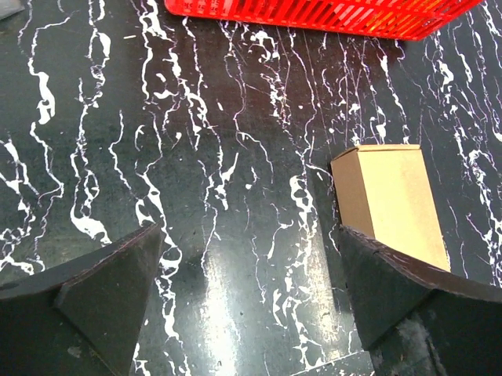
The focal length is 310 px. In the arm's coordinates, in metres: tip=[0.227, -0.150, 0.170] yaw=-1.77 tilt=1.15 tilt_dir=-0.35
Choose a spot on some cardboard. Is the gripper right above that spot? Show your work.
Cardboard: pixel (384, 195)
Where the gripper would land: (195, 250)
Error right in the image ~ 0.188 m
Error up in the image ~ 0.060 m
Image right, in the arm's axes = (cos(yaw), sin(yaw)) = (cos(-1.77), sin(-1.77)) = (-0.198, -0.980)
Image up, in the arm's axes = (-sin(yaw), cos(yaw)) = (0.980, -0.198)
Move = error right * image right + error up * image up = 0.188 * (-0.198, -0.980) + 0.060 * (0.980, -0.198) = (0.022, -0.196) m
Target = tip + move = (0.227, -0.150) + (0.022, -0.196) = (0.249, -0.346) m
Distance to move = sqrt(0.022**2 + (-0.196)**2) = 0.197 m
Lined up (within 0.02 m)? 0.197 >= 0.02, so no
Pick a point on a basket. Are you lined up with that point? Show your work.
Basket: pixel (410, 19)
Where the gripper would land: (195, 250)
Error right in the image ~ 0.257 m
Error up in the image ~ 0.306 m
Image right, in the arm's axes = (cos(yaw), sin(yaw)) = (cos(-1.77), sin(-1.77)) = (-0.198, -0.980)
Image up, in the arm's axes = (-sin(yaw), cos(yaw)) = (0.980, -0.198)
Move = error right * image right + error up * image up = 0.257 * (-0.198, -0.980) + 0.306 * (0.980, -0.198) = (0.249, -0.312) m
Target = tip + move = (0.227, -0.150) + (0.249, -0.312) = (0.476, -0.462) m
Distance to move = sqrt(0.249**2 + (-0.312)**2) = 0.399 m
Lined up (within 0.02 m)? 0.399 >= 0.02, so no
